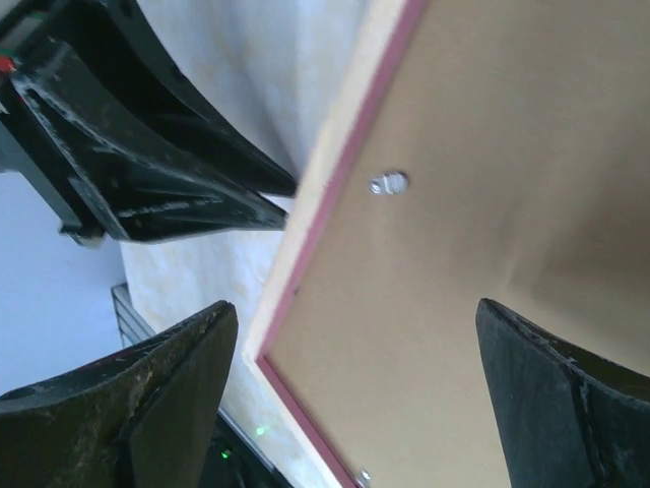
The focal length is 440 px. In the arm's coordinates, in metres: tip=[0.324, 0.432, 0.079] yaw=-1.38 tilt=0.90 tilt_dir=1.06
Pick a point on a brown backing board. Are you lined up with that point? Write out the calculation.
Brown backing board: at (587, 124)
Going straight down, the gripper lands at: (450, 263)
Error right in the image ~ 0.047 m
Error up in the image ~ 0.060 m
Image right, in the arm's axes = (cos(yaw), sin(yaw)) = (cos(-1.38), sin(-1.38)) = (0.190, -0.982)
Image up, in the arm's axes = (-sin(yaw), cos(yaw)) = (0.982, 0.190)
Move = error right * image right + error up * image up = 0.047 * (0.190, -0.982) + 0.060 * (0.982, 0.190) = (0.068, -0.035) m
New position = tip + move = (0.324, 0.432) + (0.068, -0.035) = (0.392, 0.397) m
Length of the move = sqrt(0.068**2 + (-0.035)**2) = 0.076 m
Lined up (within 0.02 m)? 0.076 >= 0.02, so no
